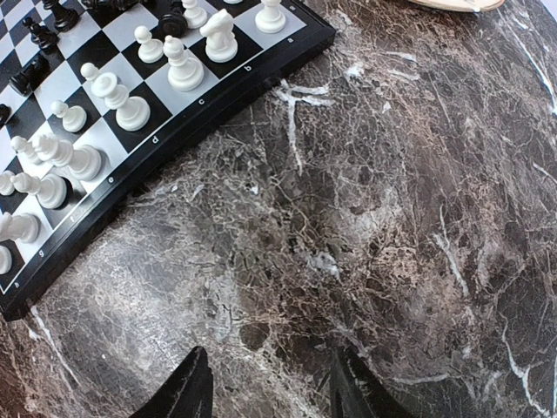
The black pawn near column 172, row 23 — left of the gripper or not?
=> Yes
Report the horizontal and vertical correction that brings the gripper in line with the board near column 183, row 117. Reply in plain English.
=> Approximately 4.6 centimeters to the left and 6.7 centimeters up.
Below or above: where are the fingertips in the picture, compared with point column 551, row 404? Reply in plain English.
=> The fingertips appear above point column 551, row 404 in the picture.
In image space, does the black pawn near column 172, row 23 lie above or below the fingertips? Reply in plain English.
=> The black pawn near column 172, row 23 appears above the fingertips in the shot.
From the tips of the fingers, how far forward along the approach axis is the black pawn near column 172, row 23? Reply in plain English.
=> Looks like 11.2 centimeters.
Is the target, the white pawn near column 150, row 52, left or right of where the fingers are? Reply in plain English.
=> I'd say left.
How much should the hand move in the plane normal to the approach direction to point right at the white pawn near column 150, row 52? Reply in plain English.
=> Aligning the claw with the white pawn near column 150, row 52 in the gripper's frame takes 7.0 centimeters to the left and 10.6 centimeters up.
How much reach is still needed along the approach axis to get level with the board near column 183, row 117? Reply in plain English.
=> Roughly 9.1 centimeters ahead of the tips.
